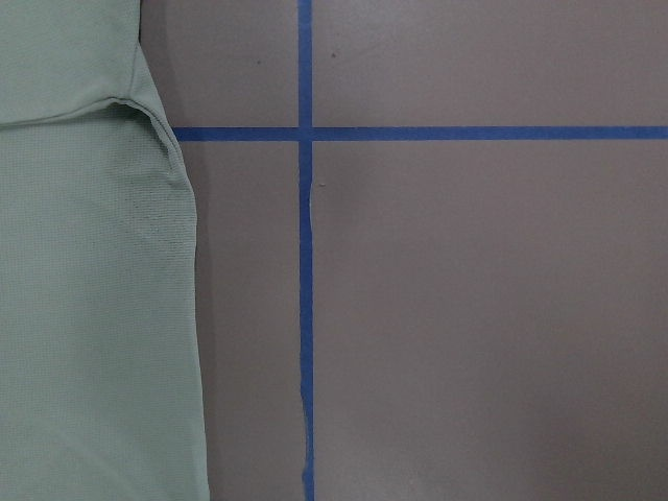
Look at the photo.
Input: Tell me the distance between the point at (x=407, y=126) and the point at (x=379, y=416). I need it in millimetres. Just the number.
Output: 220
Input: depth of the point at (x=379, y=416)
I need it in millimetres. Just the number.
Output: 368
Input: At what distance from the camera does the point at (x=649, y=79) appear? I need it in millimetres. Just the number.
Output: 369
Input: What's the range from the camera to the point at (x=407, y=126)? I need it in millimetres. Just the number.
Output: 360
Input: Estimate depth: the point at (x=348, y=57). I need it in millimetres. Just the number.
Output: 356
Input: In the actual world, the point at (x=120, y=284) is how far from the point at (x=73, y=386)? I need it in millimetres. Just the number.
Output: 83
